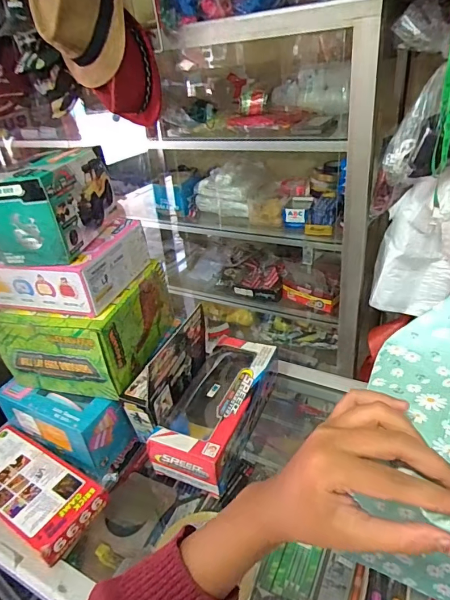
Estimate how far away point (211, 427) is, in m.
0.49
